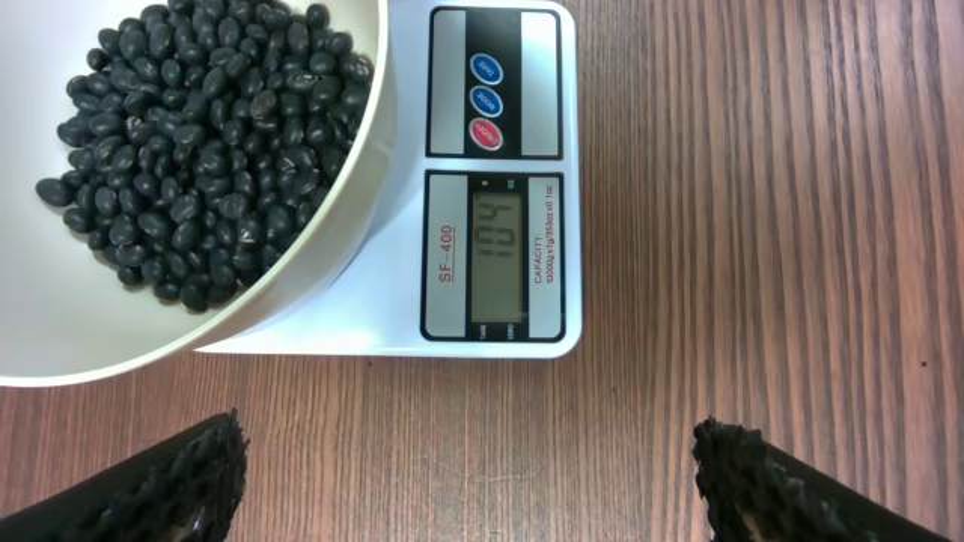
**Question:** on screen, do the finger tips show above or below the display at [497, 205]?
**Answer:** Below.

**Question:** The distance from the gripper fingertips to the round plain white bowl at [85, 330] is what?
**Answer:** About 0.142 m.

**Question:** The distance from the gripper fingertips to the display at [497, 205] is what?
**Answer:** About 0.118 m.

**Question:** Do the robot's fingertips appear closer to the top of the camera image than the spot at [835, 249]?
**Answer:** No.

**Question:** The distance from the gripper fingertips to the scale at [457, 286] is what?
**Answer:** About 0.100 m.

